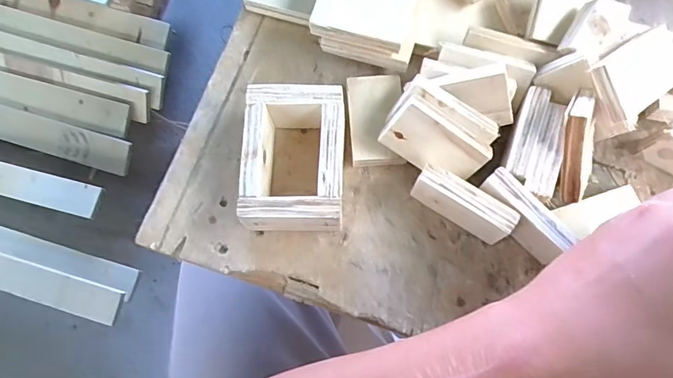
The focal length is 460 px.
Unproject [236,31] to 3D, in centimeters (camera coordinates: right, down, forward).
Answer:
(-8.7, -13.6, 39.8)

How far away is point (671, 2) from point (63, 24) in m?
0.998

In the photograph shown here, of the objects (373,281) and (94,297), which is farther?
(94,297)

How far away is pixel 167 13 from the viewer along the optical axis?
1.060 m

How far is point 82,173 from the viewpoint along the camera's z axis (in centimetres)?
90.9

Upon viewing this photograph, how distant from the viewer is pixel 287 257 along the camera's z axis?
1.119 feet

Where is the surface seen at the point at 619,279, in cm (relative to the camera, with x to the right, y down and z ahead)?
(14.0, 4.5, 22.8)

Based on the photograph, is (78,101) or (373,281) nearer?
(373,281)

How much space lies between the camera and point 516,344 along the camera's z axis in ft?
0.771

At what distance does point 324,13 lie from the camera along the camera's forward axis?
1.125 feet

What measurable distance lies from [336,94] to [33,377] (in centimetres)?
90.4

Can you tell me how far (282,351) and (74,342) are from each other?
634 mm

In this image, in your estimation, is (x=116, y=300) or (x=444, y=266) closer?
(x=444, y=266)

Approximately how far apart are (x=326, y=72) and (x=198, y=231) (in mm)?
166

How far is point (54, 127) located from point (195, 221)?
0.702 meters

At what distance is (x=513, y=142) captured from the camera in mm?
327

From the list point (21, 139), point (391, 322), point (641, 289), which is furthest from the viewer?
point (21, 139)

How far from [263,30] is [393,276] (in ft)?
0.770

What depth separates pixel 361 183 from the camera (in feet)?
1.179

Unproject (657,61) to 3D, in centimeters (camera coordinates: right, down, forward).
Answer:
(22.9, -9.1, 32.9)

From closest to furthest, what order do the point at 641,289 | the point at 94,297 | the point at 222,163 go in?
the point at 641,289 < the point at 222,163 < the point at 94,297

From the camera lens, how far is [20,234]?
0.803 metres

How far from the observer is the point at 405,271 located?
1.110 feet
